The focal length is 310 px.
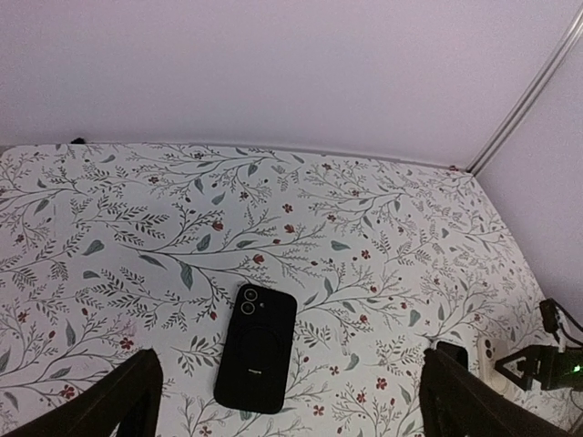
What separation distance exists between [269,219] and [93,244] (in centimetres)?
25.3

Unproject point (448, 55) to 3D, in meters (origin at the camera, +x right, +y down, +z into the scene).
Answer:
(0.313, -0.312, 0.499)

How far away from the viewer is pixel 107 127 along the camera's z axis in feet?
1.510

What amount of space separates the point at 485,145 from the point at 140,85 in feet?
2.826

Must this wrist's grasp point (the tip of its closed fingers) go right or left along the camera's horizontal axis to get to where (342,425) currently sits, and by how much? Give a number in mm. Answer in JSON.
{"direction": "right", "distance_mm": 63}

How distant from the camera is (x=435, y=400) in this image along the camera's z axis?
7.9cm

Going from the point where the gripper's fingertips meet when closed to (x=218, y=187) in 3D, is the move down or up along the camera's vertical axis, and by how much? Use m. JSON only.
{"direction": "up", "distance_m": 0.094}

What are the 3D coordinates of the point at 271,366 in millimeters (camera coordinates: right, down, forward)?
(-20, 169, 318)

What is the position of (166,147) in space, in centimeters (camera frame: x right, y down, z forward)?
(-20.8, -11.3, 49.2)

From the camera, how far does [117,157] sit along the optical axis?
1.468 feet

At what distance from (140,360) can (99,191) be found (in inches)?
15.74

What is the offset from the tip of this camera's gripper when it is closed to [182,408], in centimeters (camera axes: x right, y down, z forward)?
(-11.1, 15.0, 17.4)

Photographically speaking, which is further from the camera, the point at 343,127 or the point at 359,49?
the point at 343,127

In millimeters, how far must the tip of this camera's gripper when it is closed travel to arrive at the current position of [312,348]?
286

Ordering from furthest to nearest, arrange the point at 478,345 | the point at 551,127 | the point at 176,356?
the point at 551,127 > the point at 478,345 > the point at 176,356

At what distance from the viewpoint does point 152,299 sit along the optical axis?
1.093 ft

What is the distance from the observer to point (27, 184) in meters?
0.362

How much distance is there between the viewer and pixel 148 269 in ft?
1.167

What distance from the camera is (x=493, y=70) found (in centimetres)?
54.3

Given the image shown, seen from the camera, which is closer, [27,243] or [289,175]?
[27,243]

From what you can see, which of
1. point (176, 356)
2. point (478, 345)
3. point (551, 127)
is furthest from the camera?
point (551, 127)

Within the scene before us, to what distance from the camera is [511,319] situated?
480 mm

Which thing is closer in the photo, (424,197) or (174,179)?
(174,179)

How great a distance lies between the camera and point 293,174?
542 millimetres

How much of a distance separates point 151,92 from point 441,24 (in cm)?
51.5

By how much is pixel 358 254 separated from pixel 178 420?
0.341 meters

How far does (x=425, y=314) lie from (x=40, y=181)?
0.632 m
